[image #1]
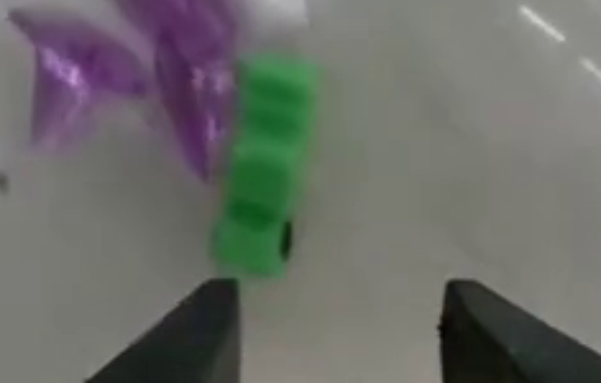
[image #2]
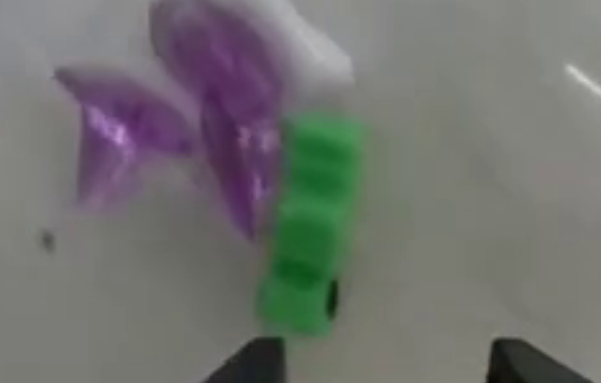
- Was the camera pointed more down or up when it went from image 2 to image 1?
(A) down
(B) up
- A
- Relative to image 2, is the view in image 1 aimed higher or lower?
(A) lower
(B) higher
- A
